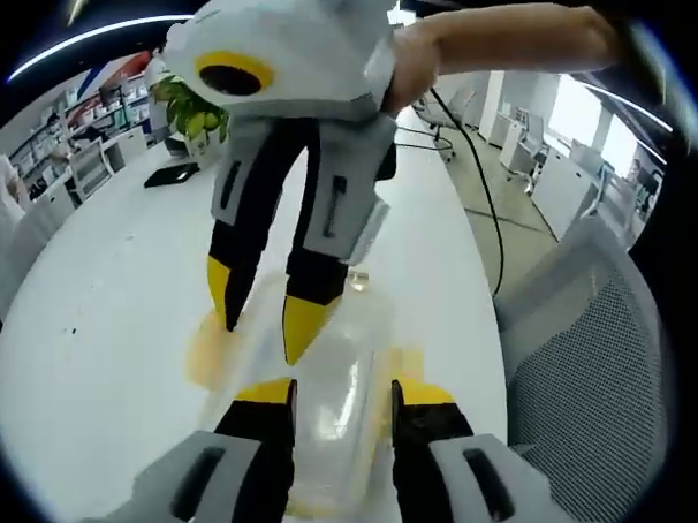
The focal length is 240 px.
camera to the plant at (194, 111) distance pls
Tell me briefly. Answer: 41.4 cm.
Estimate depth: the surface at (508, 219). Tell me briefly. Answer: 204.9 cm.
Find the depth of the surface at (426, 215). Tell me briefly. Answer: Approximately 39.3 cm.
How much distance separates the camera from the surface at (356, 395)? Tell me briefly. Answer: It's roughly 19.3 cm from the lens.
